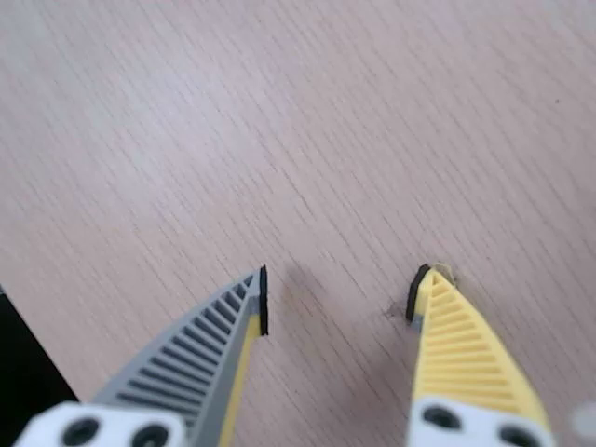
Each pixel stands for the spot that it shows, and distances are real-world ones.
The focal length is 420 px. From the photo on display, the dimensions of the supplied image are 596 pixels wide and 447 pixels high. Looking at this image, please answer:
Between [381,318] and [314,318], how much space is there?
0.065 ft

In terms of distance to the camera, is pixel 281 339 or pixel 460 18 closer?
pixel 460 18

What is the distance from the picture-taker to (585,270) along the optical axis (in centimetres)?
11.4

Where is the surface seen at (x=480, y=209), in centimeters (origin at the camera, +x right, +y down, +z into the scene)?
(5.2, -0.2, 11.6)

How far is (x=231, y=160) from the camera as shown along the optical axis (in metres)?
0.12

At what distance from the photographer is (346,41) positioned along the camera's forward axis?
115mm

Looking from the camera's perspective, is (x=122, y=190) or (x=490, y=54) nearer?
(x=490, y=54)

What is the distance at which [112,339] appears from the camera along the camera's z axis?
5.51 inches

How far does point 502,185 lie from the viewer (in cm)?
11.4

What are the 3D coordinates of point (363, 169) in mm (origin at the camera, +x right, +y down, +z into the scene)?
(21, -14, 119)

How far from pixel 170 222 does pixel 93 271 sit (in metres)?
0.03

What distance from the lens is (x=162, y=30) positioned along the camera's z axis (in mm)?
122

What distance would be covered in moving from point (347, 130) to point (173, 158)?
0.05 meters

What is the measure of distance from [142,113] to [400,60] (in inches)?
2.98

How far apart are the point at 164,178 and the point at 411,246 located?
76 millimetres

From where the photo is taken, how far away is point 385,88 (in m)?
0.12

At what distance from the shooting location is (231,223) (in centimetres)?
12.8

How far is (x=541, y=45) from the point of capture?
108 millimetres

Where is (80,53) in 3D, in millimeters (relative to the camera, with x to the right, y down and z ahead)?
(-62, -49, 127)

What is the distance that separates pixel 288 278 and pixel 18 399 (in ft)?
0.39
